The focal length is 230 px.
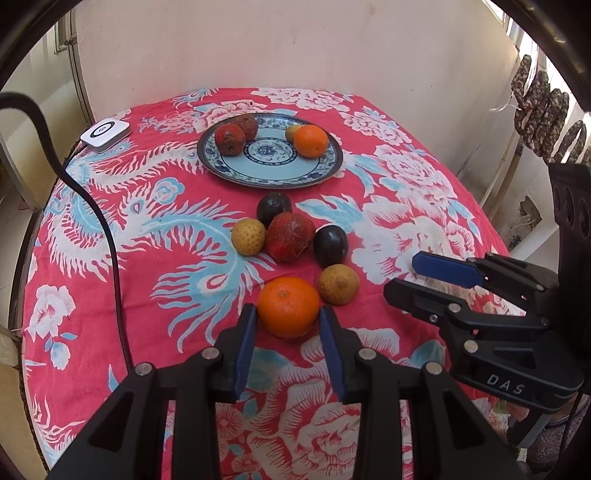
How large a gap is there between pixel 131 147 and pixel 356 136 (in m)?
0.30

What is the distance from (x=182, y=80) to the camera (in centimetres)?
27.0

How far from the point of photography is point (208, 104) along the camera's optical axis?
0.907ft

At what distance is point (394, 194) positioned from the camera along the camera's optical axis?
0.21 meters

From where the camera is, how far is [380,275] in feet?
0.52

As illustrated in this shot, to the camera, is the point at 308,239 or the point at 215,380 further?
the point at 308,239

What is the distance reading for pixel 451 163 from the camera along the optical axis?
748 mm

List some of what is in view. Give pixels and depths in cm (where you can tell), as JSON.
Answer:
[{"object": "orange", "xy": [288, 307], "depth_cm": 11.0}, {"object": "blue patterned plate", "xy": [325, 168], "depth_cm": 20.7}, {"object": "black cable", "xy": [105, 226]}, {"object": "red fruit", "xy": [290, 236], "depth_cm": 13.4}]

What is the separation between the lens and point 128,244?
143 mm

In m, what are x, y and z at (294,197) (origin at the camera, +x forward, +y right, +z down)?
(0.188, 0.008, -0.047)

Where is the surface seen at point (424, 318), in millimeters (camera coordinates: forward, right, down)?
(105, 77, 37)

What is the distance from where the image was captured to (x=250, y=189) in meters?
0.19

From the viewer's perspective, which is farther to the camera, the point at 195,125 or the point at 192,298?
the point at 195,125

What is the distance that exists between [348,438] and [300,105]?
0.41 metres

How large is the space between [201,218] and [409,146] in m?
0.33

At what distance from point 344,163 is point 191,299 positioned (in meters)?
0.21

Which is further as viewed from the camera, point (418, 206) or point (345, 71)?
point (345, 71)

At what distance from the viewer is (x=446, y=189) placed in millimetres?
245
